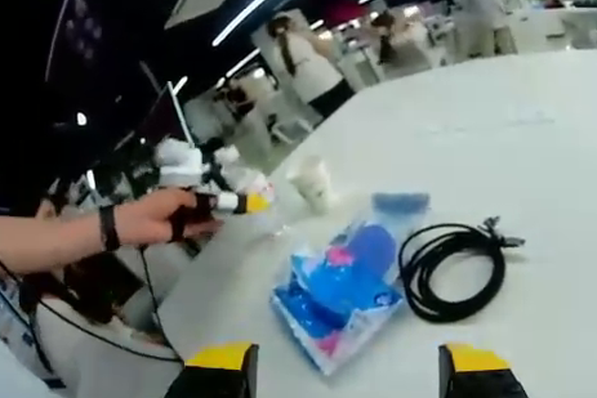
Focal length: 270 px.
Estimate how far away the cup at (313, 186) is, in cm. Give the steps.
True size: about 5.6 cm
Opposite edges: (301, 196), (328, 176)
Size in pixels = sqrt((328 - 301)^2 + (196 - 176)^2) = 34 px
Distance = focal length * true size / size in pixels = 270 * 5.6 / 34 = 44.5 cm
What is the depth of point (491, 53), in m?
2.088
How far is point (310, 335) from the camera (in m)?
0.252
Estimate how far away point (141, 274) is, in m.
1.384
